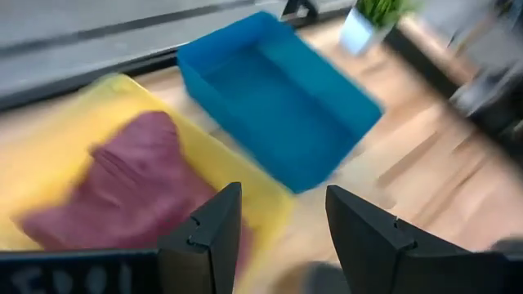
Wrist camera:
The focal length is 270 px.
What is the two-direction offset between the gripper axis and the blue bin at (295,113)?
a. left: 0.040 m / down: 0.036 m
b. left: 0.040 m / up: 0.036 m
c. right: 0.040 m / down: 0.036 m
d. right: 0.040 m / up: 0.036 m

c.

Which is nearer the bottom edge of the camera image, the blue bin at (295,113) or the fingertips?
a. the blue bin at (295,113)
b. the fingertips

b.

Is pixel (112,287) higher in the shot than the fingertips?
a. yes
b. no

b.

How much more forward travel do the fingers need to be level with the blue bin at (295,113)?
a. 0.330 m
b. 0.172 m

a.

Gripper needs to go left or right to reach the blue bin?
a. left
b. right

b.

